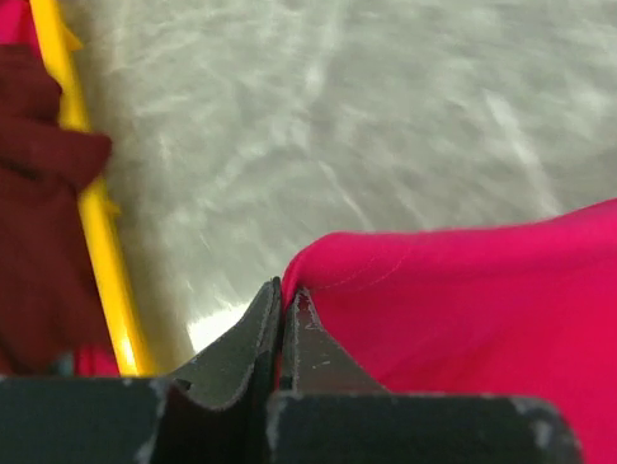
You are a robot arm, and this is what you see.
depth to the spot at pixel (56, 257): 26 cm.
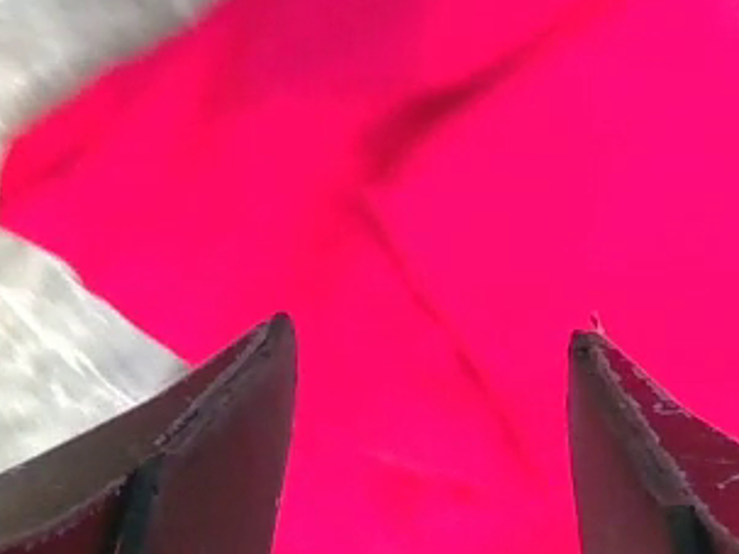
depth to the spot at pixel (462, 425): 26 cm.
